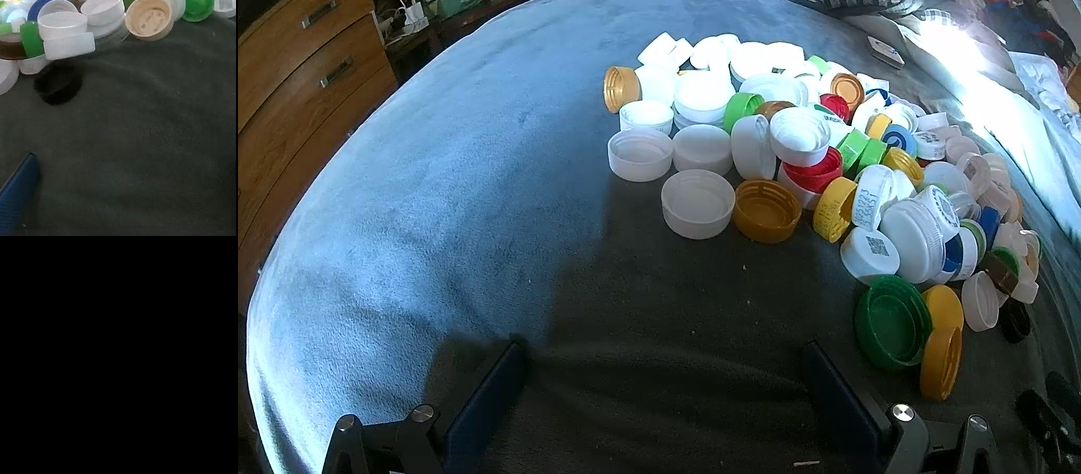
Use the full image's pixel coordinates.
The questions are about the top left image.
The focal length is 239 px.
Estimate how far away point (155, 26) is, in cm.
15.1
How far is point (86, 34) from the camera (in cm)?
13.7
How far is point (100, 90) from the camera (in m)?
0.137
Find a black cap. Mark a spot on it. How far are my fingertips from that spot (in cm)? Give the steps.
Where the fingertips would meet: pixel (138, 150), depth ≈ 12.9 cm
Black cap: pixel (58, 83), depth ≈ 13.6 cm
Forward = object depth - fingertip depth = 13.6 - 12.9 = 0.7 cm
Right of the fingertips ≈ -4.7 cm
Down from the fingertips ≈ -3.7 cm
Straight-line distance = √(forward² + right² + down²) = √(0.7² + (-4.7)² + (-3.7)²) = 6.0 cm
